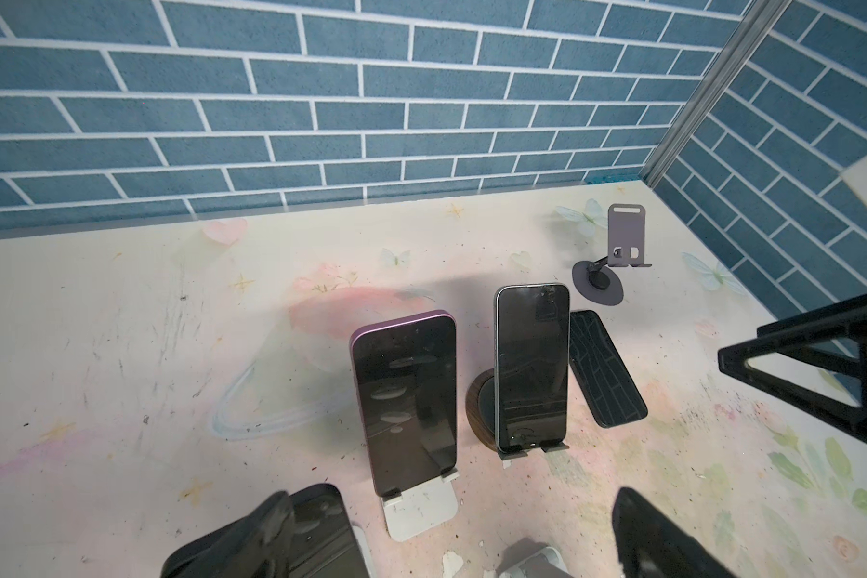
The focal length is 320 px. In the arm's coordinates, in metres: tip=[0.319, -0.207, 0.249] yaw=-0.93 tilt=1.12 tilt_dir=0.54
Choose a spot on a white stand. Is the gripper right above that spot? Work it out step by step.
White stand: at (425, 504)
Going straight down, the gripper lands at: (399, 541)
Error right in the picture ≈ 0.021 m
Error up in the picture ≈ 0.027 m
Picture right, in the arm's axes = (cos(yaw), sin(yaw)) = (cos(-0.93), sin(-0.93)) = (0.598, -0.802)
Picture up, in the arm's axes = (-sin(yaw), cos(yaw)) = (0.802, 0.598)
Move = error right × picture right + error up × picture up = 0.021 × (0.598, -0.802) + 0.027 × (0.802, 0.598) = (0.034, -0.001) m
Target = tip + move = (0.319, -0.207) + (0.034, -0.001) = (0.353, -0.208) m
Length of the move = √(0.034² + (-0.001)²) = 0.034 m
Lined up (within 0.02 m)? 0.034 ≥ 0.02, so no
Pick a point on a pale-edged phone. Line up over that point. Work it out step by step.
Pale-edged phone: at (531, 308)
Going straight down, the gripper lands at: (399, 541)
Error right in the picture ≈ 0.092 m
Error up in the picture ≈ 0.152 m
Picture right, in the arm's axes = (cos(yaw), sin(yaw)) = (cos(-0.93), sin(-0.93)) = (0.598, -0.802)
Picture up, in the arm's axes = (-sin(yaw), cos(yaw)) = (0.802, 0.598)
Move = error right × picture right + error up × picture up = 0.092 × (0.598, -0.802) + 0.152 × (0.802, 0.598) = (0.177, 0.017) m
Target = tip + move = (0.319, -0.207) + (0.177, 0.017) = (0.496, -0.190) m
Length of the move = √(0.177² + 0.017²) = 0.178 m
Lined up already (within 0.02 m)? 0.178 ≥ 0.02, so no
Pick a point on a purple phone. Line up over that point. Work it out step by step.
Purple phone: at (402, 352)
Going straight down, the gripper lands at: (399, 541)
Error right in the picture ≈ -0.016 m
Error up in the picture ≈ 0.088 m
Picture right, in the arm's axes = (cos(yaw), sin(yaw)) = (cos(-0.93), sin(-0.93)) = (0.598, -0.802)
Picture up, in the arm's axes = (-sin(yaw), cos(yaw)) = (0.802, 0.598)
Move = error right × picture right + error up × picture up = -0.016 × (0.598, -0.802) + 0.088 × (0.802, 0.598) = (0.061, 0.065) m
Target = tip + move = (0.319, -0.207) + (0.061, 0.065) = (0.380, -0.142) m
Length of the move = √(0.061² + 0.065²) = 0.089 m
Lined up already (within 0.02 m)? 0.089 ≥ 0.02, so no
